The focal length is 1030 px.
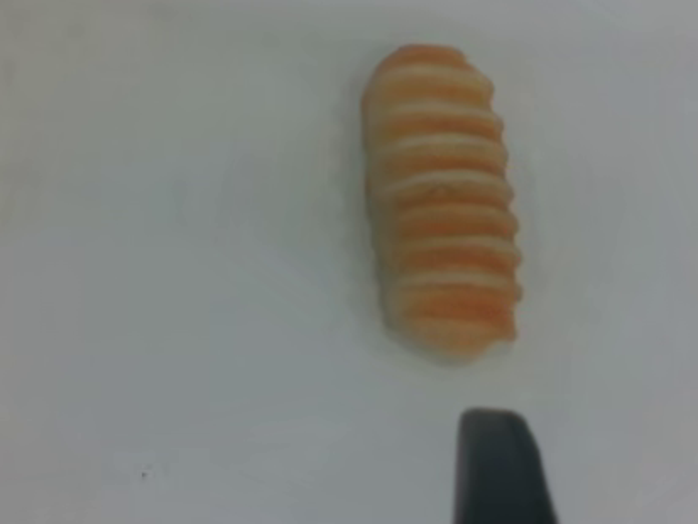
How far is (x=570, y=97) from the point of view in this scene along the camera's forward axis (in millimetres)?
511

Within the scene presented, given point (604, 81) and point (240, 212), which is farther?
point (604, 81)

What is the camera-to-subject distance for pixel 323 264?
1.514ft

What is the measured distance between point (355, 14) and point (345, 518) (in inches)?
9.78

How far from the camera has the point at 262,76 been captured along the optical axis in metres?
0.496

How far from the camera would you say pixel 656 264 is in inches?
18.92

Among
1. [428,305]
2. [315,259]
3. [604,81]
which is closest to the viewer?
[428,305]

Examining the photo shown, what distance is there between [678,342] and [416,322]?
127 millimetres

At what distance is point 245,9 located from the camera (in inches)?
20.10

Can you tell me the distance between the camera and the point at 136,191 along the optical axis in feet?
1.525

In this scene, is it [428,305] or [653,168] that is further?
[653,168]

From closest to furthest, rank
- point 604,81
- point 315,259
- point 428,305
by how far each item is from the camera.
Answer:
1. point 428,305
2. point 315,259
3. point 604,81

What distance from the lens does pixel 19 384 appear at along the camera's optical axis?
42.5 cm

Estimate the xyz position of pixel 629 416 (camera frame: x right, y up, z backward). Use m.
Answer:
(0.120, -0.066, -0.451)

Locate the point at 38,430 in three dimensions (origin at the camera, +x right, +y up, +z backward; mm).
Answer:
(-127, -69, -419)

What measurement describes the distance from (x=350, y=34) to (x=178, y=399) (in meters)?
0.203

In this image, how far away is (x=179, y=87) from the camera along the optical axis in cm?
48.9

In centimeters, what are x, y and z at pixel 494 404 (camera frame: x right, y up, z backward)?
(6.2, -6.1, -44.5)

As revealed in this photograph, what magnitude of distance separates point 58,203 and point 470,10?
228 millimetres

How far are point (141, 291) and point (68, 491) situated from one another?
8.9 centimetres

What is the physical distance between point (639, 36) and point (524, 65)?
0.064 meters

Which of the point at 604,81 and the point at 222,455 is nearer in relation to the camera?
the point at 222,455

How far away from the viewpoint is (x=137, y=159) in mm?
471
